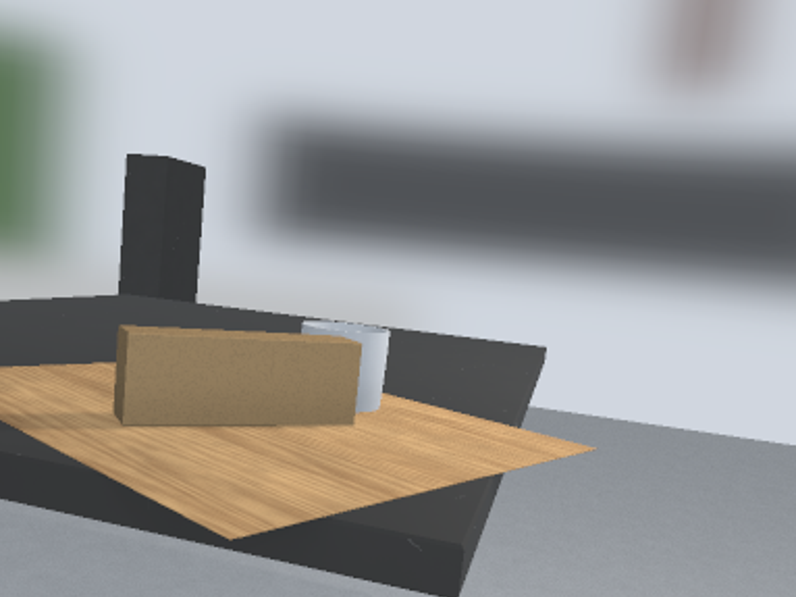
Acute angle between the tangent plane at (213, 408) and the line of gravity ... 0 degrees
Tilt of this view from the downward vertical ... 87 degrees
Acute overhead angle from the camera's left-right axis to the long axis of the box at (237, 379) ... 29 degrees
